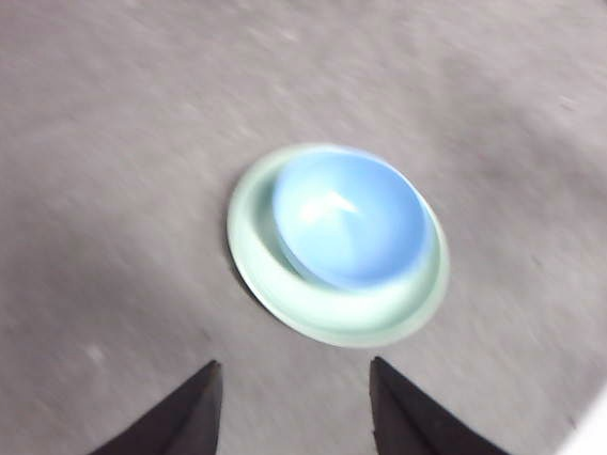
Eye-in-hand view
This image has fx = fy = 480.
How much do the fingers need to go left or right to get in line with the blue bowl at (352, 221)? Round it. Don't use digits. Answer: Right by two inches.
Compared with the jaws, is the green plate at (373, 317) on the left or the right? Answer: Right.
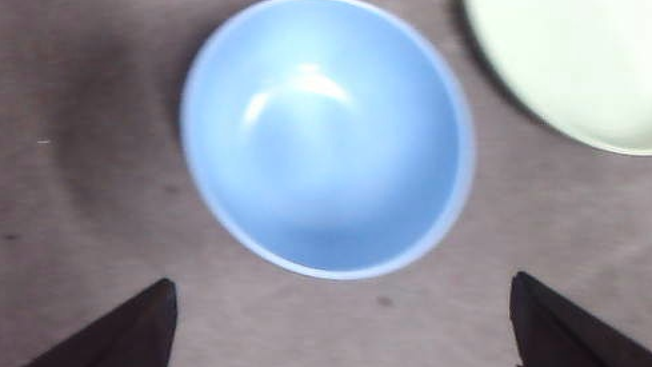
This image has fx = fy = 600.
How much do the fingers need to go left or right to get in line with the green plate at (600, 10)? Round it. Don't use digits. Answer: Right by seven inches.
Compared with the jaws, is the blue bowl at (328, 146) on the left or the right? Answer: Left.
